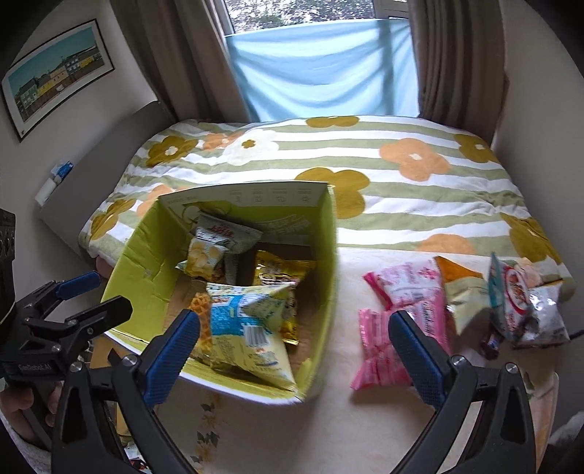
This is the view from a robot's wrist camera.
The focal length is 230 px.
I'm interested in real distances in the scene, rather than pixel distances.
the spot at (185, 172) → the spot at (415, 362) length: 111.5 centimeters
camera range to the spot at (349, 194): 70.1 centimeters
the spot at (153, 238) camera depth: 34.3 centimeters
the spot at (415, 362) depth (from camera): 7.6 centimeters
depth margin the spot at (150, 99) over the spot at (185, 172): 15.4 centimeters
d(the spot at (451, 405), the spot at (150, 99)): 187.3 centimeters
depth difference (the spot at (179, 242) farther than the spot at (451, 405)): 35.8 centimeters
